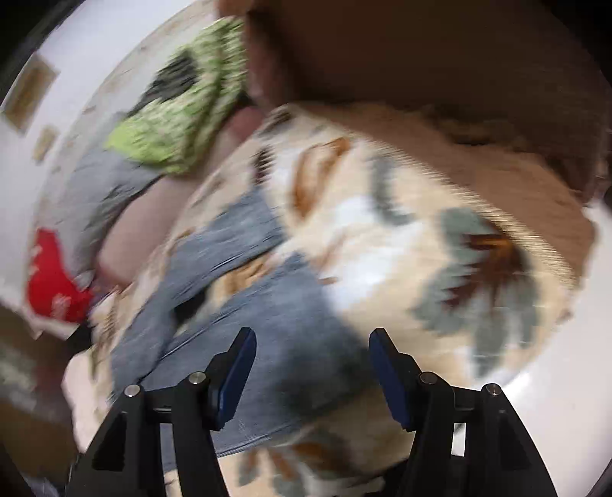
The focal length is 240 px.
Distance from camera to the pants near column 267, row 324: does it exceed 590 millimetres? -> no
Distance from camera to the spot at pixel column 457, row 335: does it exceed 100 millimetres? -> yes
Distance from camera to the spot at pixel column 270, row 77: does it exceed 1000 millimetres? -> no
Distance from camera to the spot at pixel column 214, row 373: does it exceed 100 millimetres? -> no
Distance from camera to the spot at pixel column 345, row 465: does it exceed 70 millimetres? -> yes
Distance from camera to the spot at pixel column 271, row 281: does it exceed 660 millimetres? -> no
